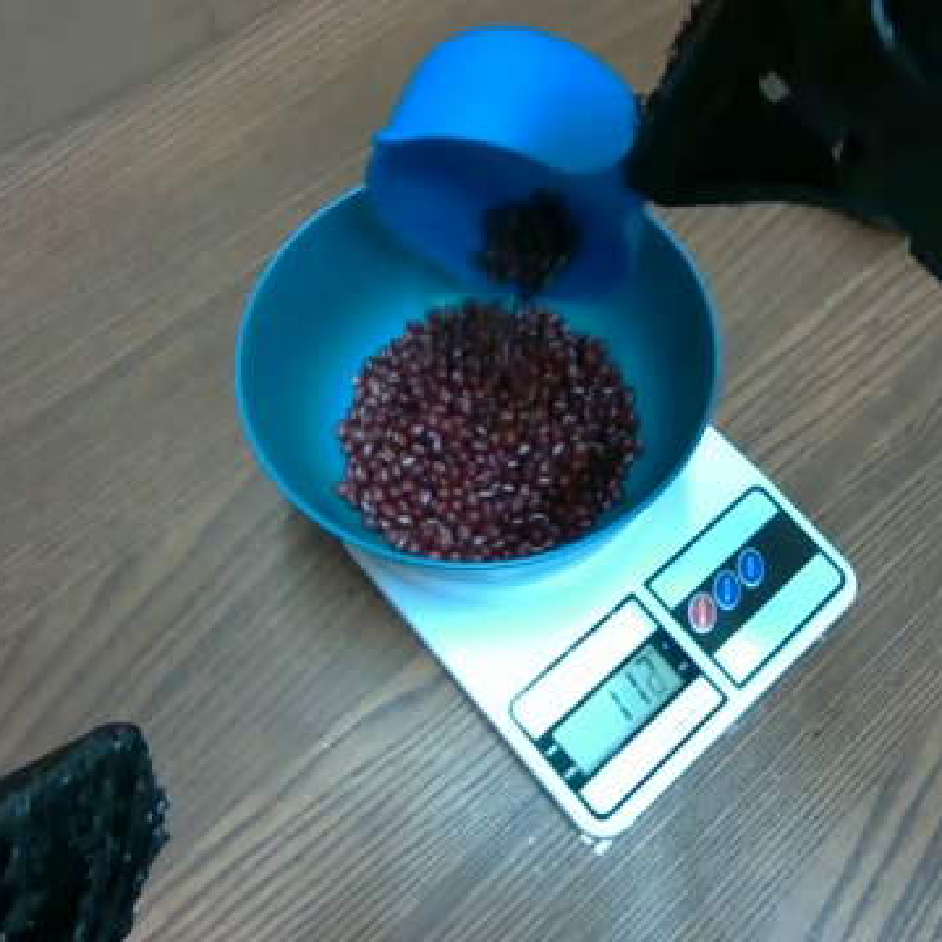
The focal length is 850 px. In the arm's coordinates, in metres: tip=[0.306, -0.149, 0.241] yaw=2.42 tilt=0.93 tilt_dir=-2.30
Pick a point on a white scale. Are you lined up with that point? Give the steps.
White scale: pixel (613, 650)
Spot straight below the gripper: (557, 864)
Offset right in the image ≈ 0.020 m
Offset up in the image ≈ 0.076 m
Image right, in the arm's axes = (cos(yaw), sin(yaw)) = (cos(2.42), sin(2.42)) = (-0.751, 0.661)
Image up, in the arm's axes = (-sin(yaw), cos(yaw)) = (-0.661, -0.751)
Move = offset right * image right + offset up * image up = 0.020 * (-0.751, 0.661) + 0.076 * (-0.661, -0.751) = (-0.065, -0.044) m
Goal = tip + move = (0.306, -0.149) + (-0.065, -0.044) = (0.241, -0.193) m
Length of the move = sqrt((-0.065)^2 + (-0.044)^2) = 0.078 m
Lined up (within 0.02 m)? 0.078 >= 0.02, so no
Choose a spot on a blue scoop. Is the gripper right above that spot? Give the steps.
Blue scoop: pixel (514, 116)
Spot straight below the gripper: (557, 864)
Offset right in the image ≈ -0.015 m
Offset up in the image ≈ 0.170 m
Image right, in the arm's axes = (cos(yaw), sin(yaw)) = (cos(2.42), sin(2.42)) = (-0.751, 0.661)
Image up, in the arm's axes = (-sin(yaw), cos(yaw)) = (-0.661, -0.751)
Move = offset right * image right + offset up * image up = -0.015 * (-0.751, 0.661) + 0.170 * (-0.661, -0.751) = (-0.101, -0.138) m
Goal = tip + move = (0.306, -0.149) + (-0.101, -0.138) = (0.205, -0.287) m
Length of the move = sqrt((-0.101)^2 + (-0.138)^2) = 0.171 m
Lined up (within 0.02 m)? 0.171 >= 0.02, so no
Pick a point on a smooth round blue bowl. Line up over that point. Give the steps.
Smooth round blue bowl: pixel (346, 286)
Spot straight below the gripper: (557, 864)
Offset right in the image ≈ -0.089 m
Offset up in the image ≈ 0.208 m
Image right, in the arm's axes = (cos(yaw), sin(yaw)) = (cos(2.42), sin(2.42)) = (-0.751, 0.661)
Image up, in the arm's axes = (-sin(yaw), cos(yaw)) = (-0.661, -0.751)
Move = offset right * image right + offset up * image up = -0.089 * (-0.751, 0.661) + 0.208 * (-0.661, -0.751) = (-0.071, -0.215) m
Goal = tip + move = (0.306, -0.149) + (-0.071, -0.215) = (0.235, -0.364) m
Length of the move = sqrt((-0.071)^2 + (-0.215)^2) = 0.226 m
Already lined up (within 0.02 m)? 0.226 >= 0.02, so no
